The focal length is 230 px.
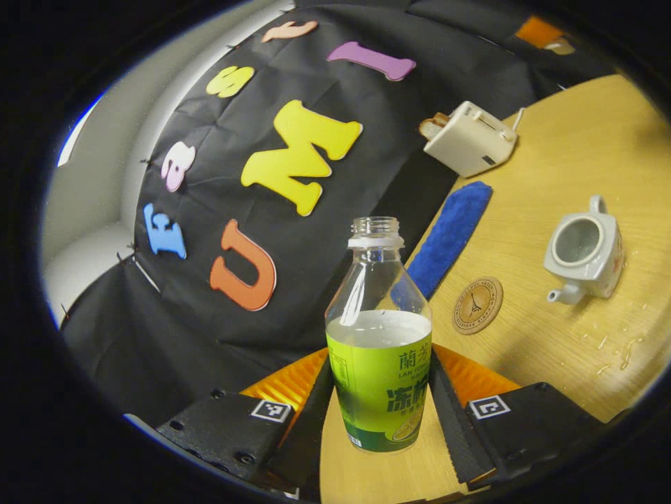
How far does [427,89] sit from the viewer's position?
45.0 cm

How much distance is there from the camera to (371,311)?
99 millimetres

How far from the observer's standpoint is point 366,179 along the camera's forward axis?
0.551 meters

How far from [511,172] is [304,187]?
50.4 centimetres

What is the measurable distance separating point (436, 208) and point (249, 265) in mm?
601

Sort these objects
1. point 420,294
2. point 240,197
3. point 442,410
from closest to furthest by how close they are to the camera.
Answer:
point 442,410
point 420,294
point 240,197

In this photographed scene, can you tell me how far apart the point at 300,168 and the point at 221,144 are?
337 mm

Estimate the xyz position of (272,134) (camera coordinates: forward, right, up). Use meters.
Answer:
(0.565, -0.206, 0.394)

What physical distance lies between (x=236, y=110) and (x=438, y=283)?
0.862 metres

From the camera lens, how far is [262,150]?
58.1 centimetres

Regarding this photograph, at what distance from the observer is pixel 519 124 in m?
0.323

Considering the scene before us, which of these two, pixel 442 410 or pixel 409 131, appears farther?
pixel 409 131

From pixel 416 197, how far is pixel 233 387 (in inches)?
36.60

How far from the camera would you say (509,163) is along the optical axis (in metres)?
0.313

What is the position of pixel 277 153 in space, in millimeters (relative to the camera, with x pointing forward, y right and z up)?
(575, -180, 320)

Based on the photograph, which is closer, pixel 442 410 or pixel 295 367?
pixel 442 410

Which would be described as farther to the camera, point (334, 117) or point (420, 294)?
point (334, 117)

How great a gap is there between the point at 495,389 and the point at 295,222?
0.605m

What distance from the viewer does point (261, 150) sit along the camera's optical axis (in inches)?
22.86

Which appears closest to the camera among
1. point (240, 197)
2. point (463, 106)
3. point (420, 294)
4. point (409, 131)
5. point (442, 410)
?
point (442, 410)

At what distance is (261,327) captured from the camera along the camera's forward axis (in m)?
0.702

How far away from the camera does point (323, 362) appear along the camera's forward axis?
11.5 centimetres

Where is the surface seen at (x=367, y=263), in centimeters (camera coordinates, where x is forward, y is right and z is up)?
(10.8, 1.6, -0.6)
